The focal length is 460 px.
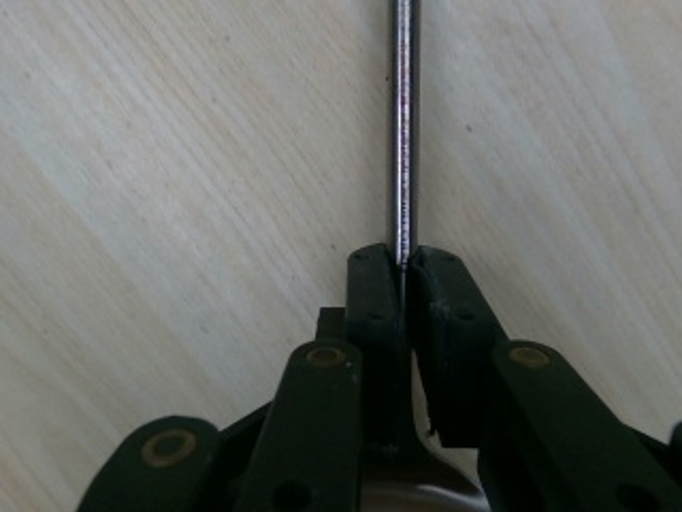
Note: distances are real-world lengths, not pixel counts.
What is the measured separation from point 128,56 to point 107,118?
1.5cm

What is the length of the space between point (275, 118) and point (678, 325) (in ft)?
0.375

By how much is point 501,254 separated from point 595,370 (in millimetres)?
40

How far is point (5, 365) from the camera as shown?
0.121 meters

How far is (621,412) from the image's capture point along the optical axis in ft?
0.390

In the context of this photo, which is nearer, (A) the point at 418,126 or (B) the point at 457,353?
(B) the point at 457,353

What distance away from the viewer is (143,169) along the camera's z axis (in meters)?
0.113

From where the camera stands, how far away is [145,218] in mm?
115

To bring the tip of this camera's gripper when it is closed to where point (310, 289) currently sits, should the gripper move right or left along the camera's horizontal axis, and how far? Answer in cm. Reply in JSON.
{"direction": "left", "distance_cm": 2.1}

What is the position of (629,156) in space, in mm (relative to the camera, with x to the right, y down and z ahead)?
(70, -24, 110)

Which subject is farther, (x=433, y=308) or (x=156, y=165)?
(x=156, y=165)

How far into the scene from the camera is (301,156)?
4.42 inches

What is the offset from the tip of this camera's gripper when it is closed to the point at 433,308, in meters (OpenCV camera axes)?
(0.002, 0.002, -0.035)

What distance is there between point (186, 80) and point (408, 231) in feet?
0.209

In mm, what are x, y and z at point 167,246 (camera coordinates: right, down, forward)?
(-43, -2, 116)

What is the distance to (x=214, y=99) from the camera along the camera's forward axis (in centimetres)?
11.1

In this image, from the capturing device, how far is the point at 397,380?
0.250ft

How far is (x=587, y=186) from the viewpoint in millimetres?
111

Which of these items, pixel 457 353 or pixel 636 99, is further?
pixel 636 99

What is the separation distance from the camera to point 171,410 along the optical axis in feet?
0.398

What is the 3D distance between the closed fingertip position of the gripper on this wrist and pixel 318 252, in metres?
0.020

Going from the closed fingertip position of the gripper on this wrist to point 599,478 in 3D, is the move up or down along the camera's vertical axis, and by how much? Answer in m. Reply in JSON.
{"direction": "down", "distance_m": 0.017}

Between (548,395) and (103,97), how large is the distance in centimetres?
11.3

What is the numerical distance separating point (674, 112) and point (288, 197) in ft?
0.313

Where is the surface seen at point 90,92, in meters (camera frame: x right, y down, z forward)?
(-0.059, -0.039, 0.112)
